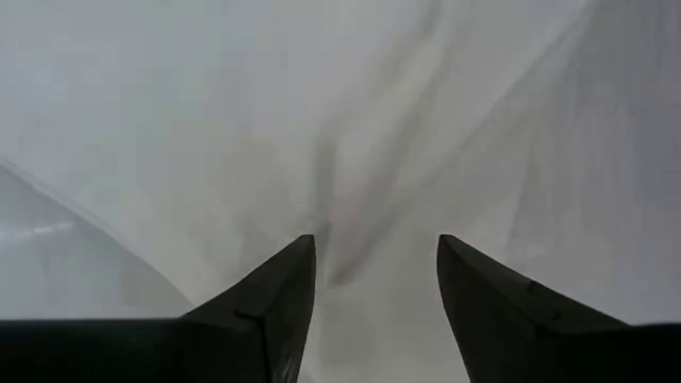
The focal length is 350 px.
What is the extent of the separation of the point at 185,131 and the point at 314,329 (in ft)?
0.301

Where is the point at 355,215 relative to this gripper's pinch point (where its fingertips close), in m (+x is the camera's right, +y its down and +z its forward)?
(-0.005, -0.010, 0.026)

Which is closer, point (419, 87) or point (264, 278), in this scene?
point (264, 278)

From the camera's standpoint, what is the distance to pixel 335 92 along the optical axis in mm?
129

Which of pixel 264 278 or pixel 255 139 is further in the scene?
pixel 255 139

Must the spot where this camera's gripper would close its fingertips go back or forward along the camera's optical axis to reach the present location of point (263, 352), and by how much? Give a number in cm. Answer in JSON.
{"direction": "back", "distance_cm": 4.7}

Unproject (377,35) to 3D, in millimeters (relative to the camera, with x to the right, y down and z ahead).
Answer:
(13, -59, 128)

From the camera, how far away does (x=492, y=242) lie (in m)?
0.139

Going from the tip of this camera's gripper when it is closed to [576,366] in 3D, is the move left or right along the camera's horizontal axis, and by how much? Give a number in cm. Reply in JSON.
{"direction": "right", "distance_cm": 2.5}

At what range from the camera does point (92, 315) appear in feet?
0.436

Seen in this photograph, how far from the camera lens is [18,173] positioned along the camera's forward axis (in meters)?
0.125

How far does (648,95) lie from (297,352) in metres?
0.163

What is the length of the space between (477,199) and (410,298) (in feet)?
0.158

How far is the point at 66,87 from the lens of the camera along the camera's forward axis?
12.3cm

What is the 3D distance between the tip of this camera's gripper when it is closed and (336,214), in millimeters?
30

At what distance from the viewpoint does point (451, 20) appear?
128 millimetres

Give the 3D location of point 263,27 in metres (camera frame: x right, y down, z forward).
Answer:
(-0.029, -0.061, 0.125)

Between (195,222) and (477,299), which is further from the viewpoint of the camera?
(195,222)

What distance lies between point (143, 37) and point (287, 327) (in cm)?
11.5

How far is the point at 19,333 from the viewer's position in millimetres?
35

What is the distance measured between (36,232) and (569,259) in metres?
0.210

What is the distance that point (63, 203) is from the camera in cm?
12.7

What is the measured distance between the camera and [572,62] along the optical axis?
0.436ft

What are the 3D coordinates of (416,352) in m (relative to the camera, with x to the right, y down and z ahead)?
(0.031, 0.066, 0.142)

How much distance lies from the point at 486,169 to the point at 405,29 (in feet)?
0.204
